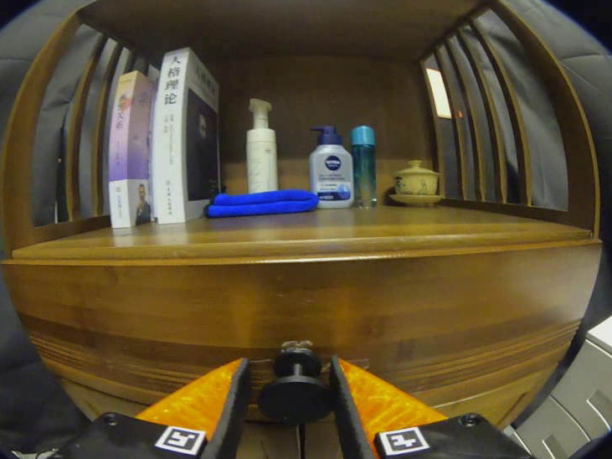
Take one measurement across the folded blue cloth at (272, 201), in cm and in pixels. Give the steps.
True span ≈ 12.8 cm
Opposite edges: (209, 206), (318, 199)
Span in pixels = √((318 − 209)² + (206 − 199)²) = 109 px
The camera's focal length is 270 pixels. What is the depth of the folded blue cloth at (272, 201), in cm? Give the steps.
Distance from the camera = focal length × true span / span in pixels = 270 × 12.8 / 109 = 31.7 cm
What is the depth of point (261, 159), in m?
0.352
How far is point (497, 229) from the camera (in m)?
0.164
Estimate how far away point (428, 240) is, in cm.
14.1
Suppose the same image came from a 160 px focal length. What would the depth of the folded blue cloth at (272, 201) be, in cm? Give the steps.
Distance from the camera = focal length × true span / span in pixels = 160 × 12.8 / 109 = 18.8 cm
